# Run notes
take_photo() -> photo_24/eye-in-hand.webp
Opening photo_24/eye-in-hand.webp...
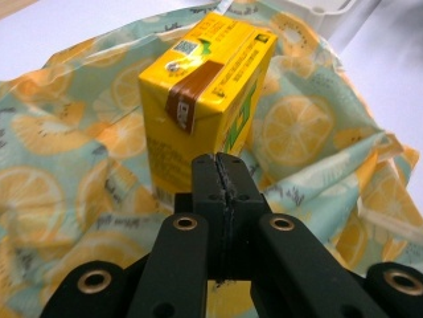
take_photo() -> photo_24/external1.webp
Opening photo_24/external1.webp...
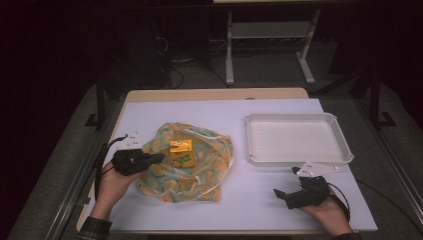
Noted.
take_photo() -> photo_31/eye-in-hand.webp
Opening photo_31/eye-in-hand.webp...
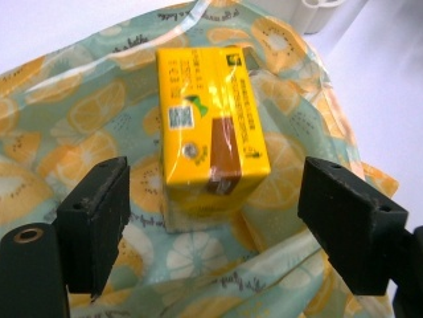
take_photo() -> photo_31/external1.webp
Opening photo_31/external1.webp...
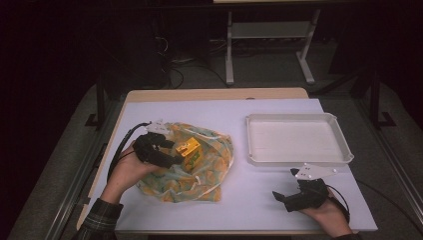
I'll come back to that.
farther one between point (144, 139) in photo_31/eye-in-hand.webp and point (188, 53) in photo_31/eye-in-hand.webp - Point (144, 139) in photo_31/eye-in-hand.webp
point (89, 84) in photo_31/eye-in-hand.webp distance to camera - 16.0 centimetres
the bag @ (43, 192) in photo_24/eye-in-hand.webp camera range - 13.4 centimetres
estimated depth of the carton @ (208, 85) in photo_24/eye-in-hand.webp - 11.8 centimetres
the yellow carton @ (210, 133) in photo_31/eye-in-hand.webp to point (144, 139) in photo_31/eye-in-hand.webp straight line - 11.8 centimetres
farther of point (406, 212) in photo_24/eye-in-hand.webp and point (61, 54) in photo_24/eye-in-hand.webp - Point (61, 54) in photo_24/eye-in-hand.webp
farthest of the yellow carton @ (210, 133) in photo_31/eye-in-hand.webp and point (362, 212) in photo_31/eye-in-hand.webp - The yellow carton @ (210, 133) in photo_31/eye-in-hand.webp
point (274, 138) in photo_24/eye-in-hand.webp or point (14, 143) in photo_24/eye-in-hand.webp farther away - Point (274, 138) in photo_24/eye-in-hand.webp
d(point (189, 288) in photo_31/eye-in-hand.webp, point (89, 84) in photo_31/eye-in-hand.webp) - 13.7 centimetres
